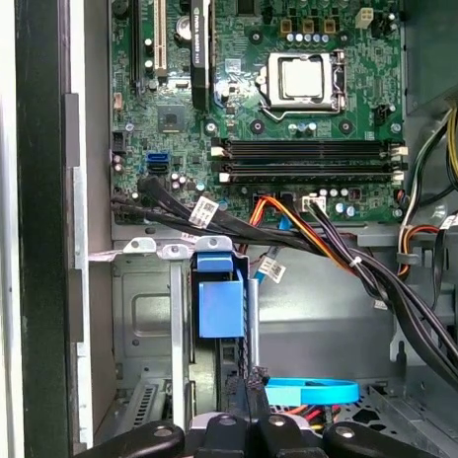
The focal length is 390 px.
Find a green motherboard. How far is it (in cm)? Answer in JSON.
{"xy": [206, 127], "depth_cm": 32.2}
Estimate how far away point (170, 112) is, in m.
0.32
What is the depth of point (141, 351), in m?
0.33
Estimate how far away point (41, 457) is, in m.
0.16
